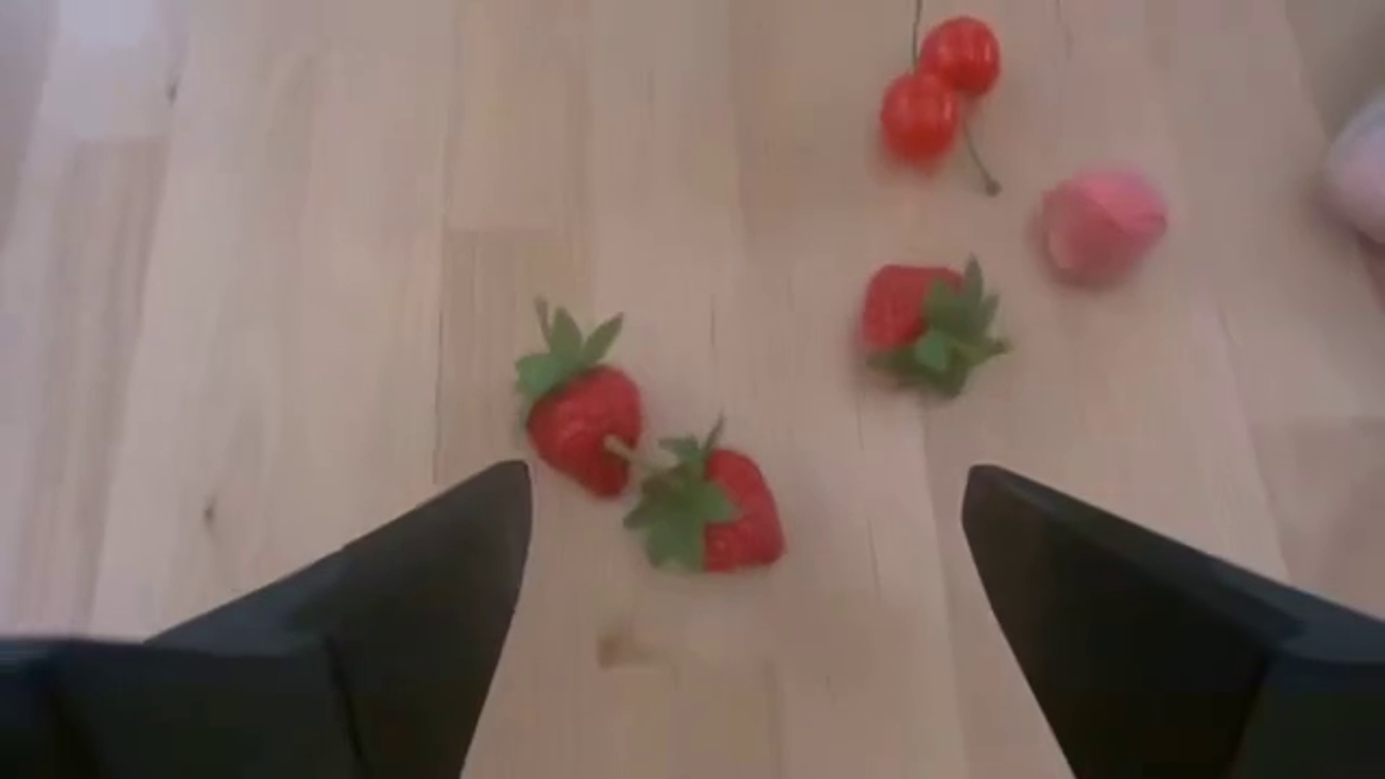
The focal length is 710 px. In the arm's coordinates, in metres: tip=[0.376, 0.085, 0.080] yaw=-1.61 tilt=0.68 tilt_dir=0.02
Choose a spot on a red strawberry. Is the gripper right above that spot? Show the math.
Red strawberry: at (704, 516)
Going straight down, the gripper lands at: (747, 548)
Offset right in the picture ≈ -0.010 m
Offset up in the picture ≈ 0.007 m
Picture right, in the arm's axes = (cos(yaw), sin(yaw)) = (cos(-1.61), sin(-1.61)) = (-0.039, -0.999)
Picture up, in the arm's axes = (-sin(yaw), cos(yaw)) = (0.999, -0.039)
Move = offset right × picture right + offset up × picture up = -0.010 × (-0.039, -0.999) + 0.007 × (0.999, -0.039) = (0.007, 0.010) m
Target = tip + move = (0.376, 0.085) + (0.007, 0.010) = (0.383, 0.095) m
Length of the move = √(0.007² + 0.010²) = 0.012 m
Lined up (within 0.02 m)? 0.012 < 0.02, so yes
